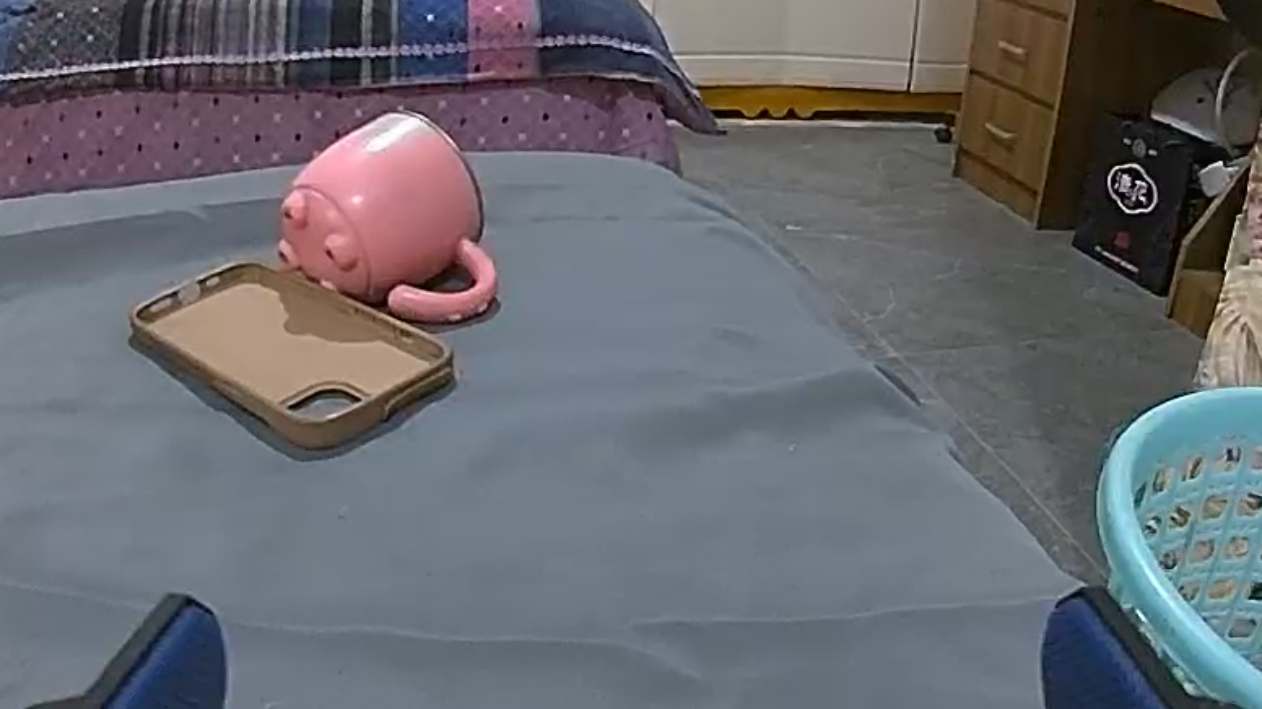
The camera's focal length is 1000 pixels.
Moving sideways at a steady speed, the pink mug would exit the picture quickest by heading which way, left or right?

left

A crop window starts centred on the image; to move it farther from the tan phone case @ (291, 358), should it slide right or left?

right

